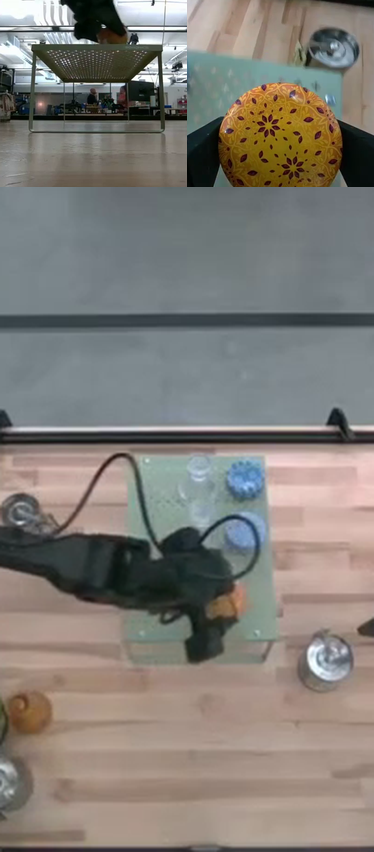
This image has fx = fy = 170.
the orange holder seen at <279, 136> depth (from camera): 3.2 inches
